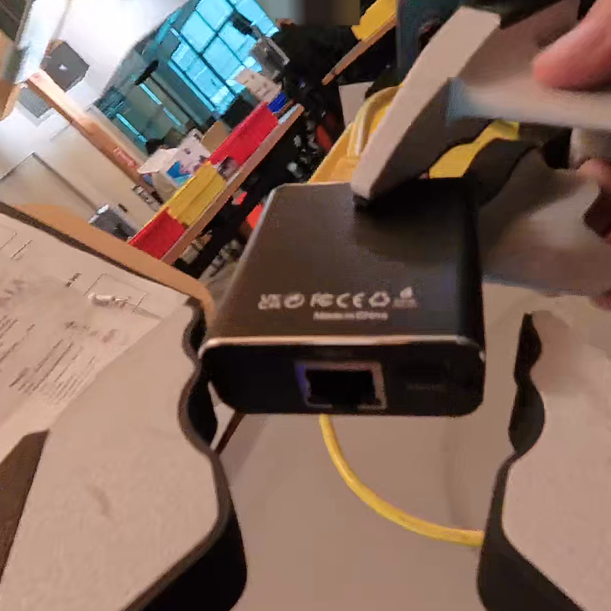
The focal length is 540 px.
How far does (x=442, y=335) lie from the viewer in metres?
0.09

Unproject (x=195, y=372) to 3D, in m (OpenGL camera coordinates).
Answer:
(-0.019, -0.013, -0.102)

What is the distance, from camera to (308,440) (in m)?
0.42

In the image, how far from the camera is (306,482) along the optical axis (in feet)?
1.25

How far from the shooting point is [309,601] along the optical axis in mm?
289

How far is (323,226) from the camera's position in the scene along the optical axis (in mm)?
123

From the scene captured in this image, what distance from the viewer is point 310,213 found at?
0.13 meters

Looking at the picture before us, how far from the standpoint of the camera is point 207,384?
106mm

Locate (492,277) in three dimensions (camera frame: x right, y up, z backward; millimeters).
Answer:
(54, 7, -150)

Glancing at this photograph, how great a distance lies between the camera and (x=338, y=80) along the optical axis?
149.75 inches

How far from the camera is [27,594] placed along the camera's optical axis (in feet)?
0.21

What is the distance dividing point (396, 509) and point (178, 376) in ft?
0.66

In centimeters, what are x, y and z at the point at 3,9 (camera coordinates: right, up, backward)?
(-253.8, 249.8, -532.9)
